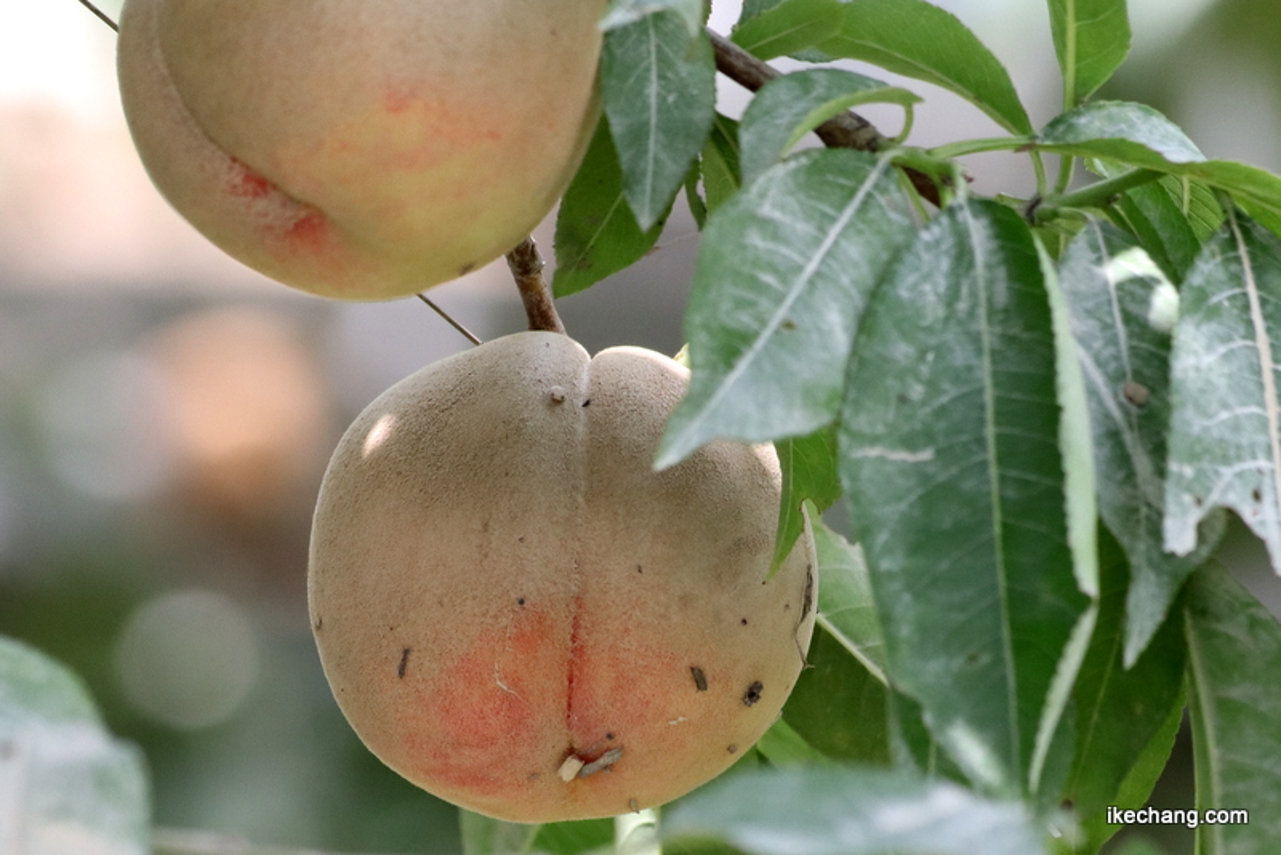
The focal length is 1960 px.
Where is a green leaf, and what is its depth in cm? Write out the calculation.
Position in the image: (964, 485)
Opposite edges: (950, 212), (988, 788)
Size in pixels = √((988 − 950)² + (788 − 212)²) = 577 px
Actual size ≈ 7.5 cm
Distance from the camera = focal length × actual size ÷ size in pixels = 1960 × 7.5 ÷ 577 = 25.5 cm
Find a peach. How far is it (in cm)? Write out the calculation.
Position in the image: (553, 583)
Opposite edges: (341, 449), (769, 722)
Size in pixels = √((769 − 341)² + (722 − 449)²) = 508 px
Actual size ≈ 8.3 cm
Distance from the camera = focal length × actual size ÷ size in pixels = 1960 × 8.3 ÷ 508 = 32.0 cm
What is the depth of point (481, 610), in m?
0.311
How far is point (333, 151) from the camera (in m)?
0.275
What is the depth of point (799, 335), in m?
0.257
